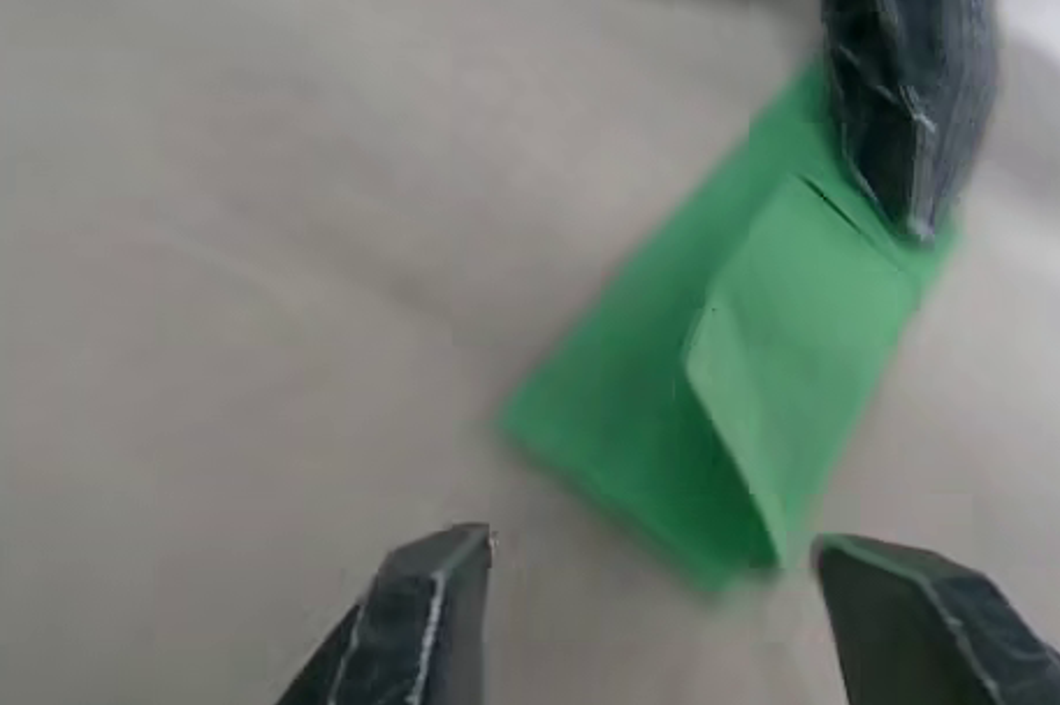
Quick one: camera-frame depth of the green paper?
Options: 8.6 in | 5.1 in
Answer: 5.1 in
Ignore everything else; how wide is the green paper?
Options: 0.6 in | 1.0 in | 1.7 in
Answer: 1.7 in
